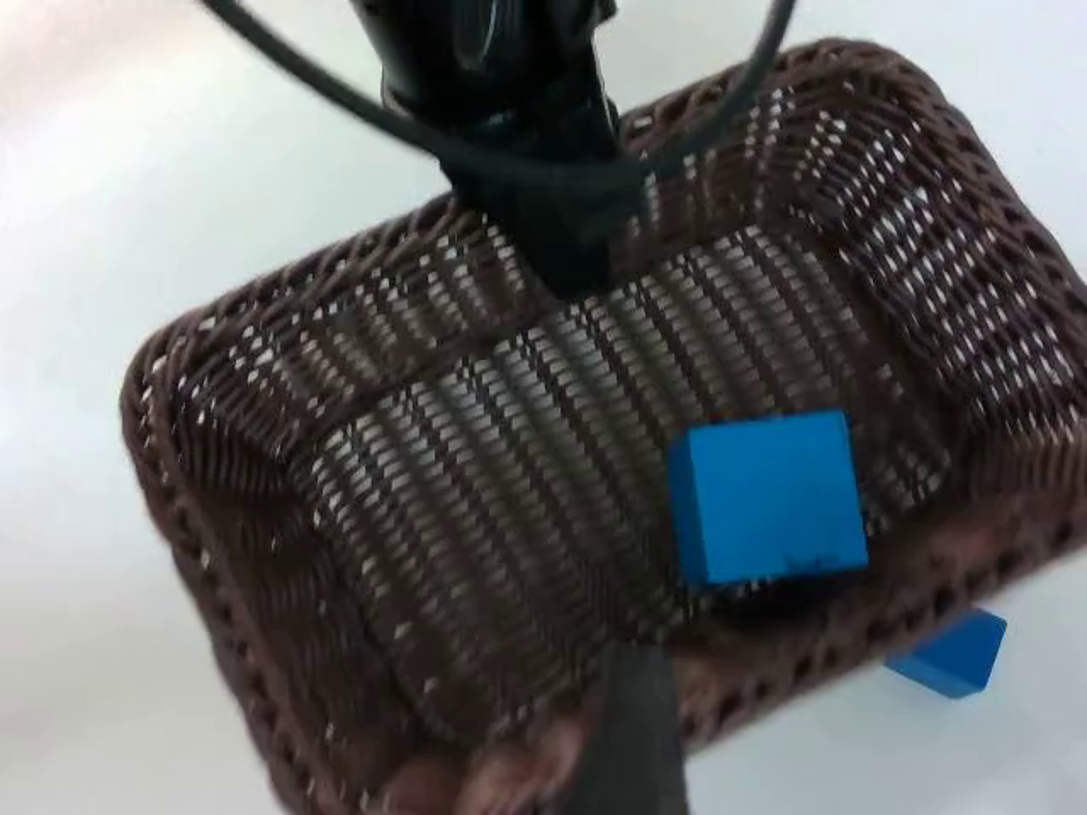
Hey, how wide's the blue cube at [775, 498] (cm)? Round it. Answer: Probably around 7 centimeters.
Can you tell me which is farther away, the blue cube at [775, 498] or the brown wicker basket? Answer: My answer is the brown wicker basket.
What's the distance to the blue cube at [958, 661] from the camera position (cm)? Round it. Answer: It's roughly 38 centimeters from the lens.
